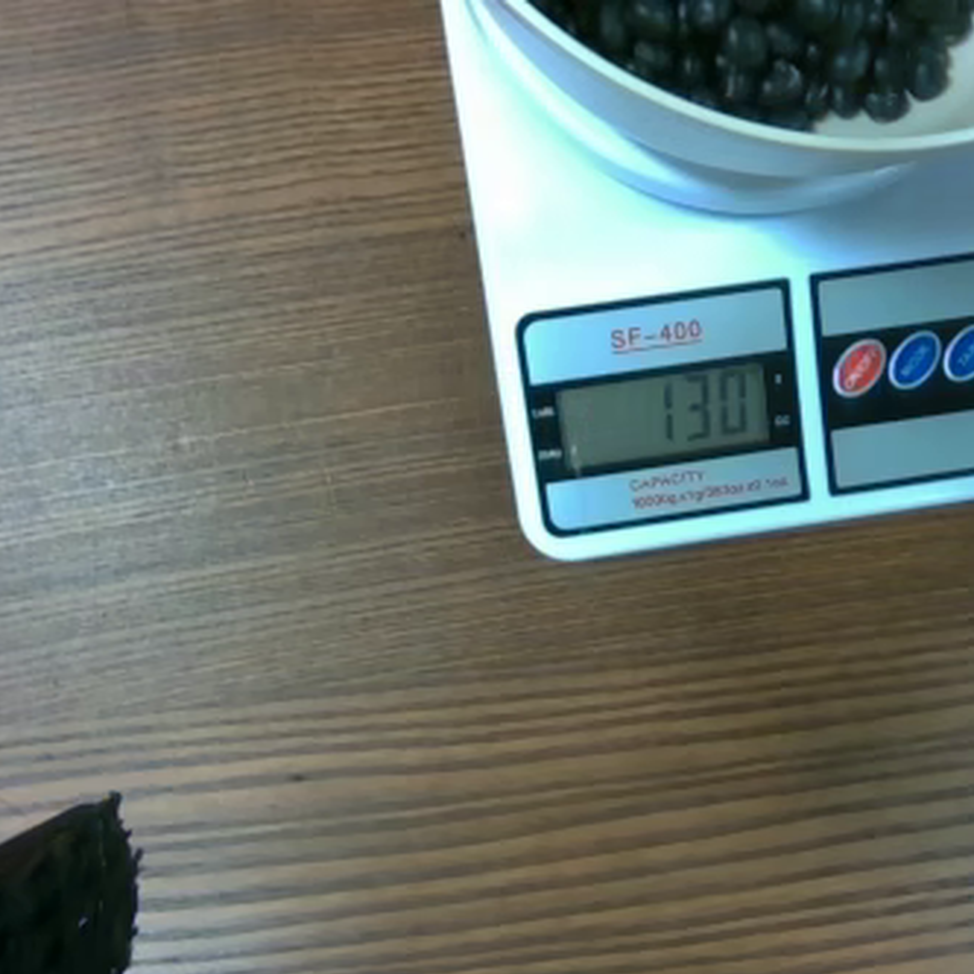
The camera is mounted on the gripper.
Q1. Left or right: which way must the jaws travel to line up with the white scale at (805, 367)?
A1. Right, no doubt.

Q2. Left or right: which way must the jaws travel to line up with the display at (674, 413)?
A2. Right, no doubt.

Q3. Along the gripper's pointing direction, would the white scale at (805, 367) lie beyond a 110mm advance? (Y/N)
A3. Y

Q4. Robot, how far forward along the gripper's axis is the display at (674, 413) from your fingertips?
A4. 15.5cm more.

